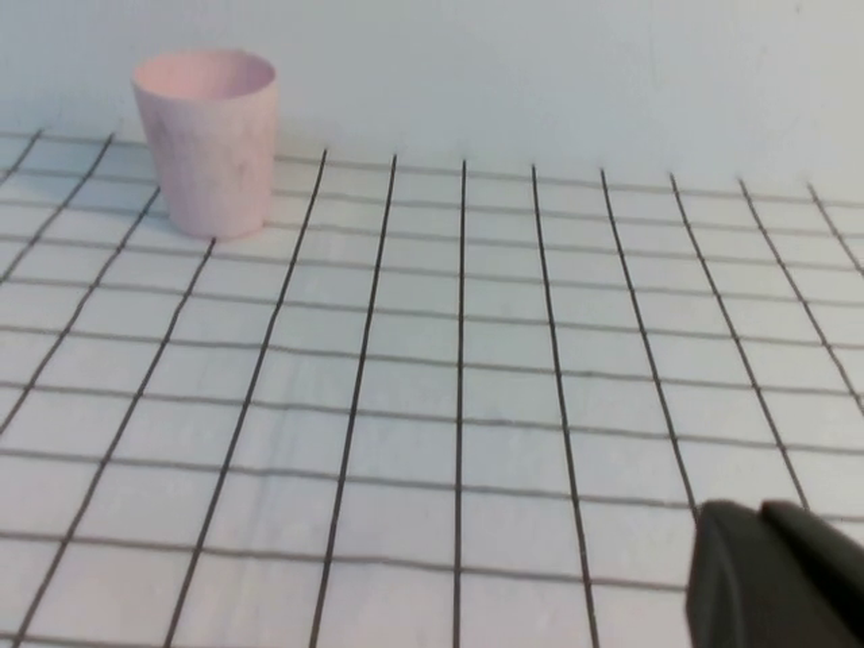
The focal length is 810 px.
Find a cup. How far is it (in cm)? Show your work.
Location: (208, 141)
Endpoints: (149, 145), (274, 145)
Apparent size = 274 - 149 = 125 px
Real size ~ 6.4 cm
Distance from the camera = focal length * real size / apparent size = 810 * 6.4 / 125 = 41.5 cm
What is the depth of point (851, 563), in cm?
9.4
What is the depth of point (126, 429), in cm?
33.5
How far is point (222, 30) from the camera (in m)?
0.490
